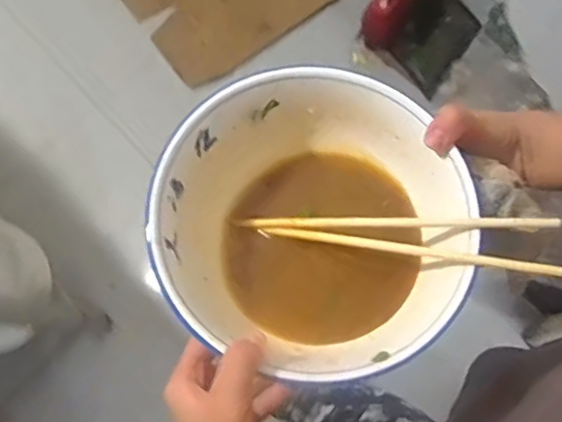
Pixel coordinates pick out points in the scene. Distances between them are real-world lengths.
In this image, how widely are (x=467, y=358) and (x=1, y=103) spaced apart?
1.205m

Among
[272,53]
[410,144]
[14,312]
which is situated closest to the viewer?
[410,144]

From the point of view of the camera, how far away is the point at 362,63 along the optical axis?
1.426 m

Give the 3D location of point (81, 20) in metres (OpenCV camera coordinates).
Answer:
(-0.471, -0.450, 1.468)

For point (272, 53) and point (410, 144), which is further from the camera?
point (272, 53)

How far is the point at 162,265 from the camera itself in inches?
14.60

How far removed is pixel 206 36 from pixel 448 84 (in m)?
0.577

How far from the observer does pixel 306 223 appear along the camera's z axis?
0.432 meters

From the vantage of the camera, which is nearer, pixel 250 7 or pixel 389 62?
pixel 389 62

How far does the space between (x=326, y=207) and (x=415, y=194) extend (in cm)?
6.7

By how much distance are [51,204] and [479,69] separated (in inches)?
38.62

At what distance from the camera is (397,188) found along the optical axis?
0.448 meters

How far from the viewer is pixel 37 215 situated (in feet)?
4.369

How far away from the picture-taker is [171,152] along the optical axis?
1.287ft

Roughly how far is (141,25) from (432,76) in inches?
27.16

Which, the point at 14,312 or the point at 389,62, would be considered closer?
the point at 14,312

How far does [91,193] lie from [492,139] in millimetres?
1137

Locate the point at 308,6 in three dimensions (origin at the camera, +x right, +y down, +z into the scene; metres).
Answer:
(0.069, -0.516, 1.550)

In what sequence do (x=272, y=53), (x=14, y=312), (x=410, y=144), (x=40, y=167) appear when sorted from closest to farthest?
1. (x=410, y=144)
2. (x=14, y=312)
3. (x=40, y=167)
4. (x=272, y=53)

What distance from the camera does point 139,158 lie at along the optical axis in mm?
1427

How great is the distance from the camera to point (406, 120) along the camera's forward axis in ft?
1.385

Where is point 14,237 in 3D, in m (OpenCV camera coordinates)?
(-0.479, 0.048, 1.122)

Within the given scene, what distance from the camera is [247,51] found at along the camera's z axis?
1501 mm
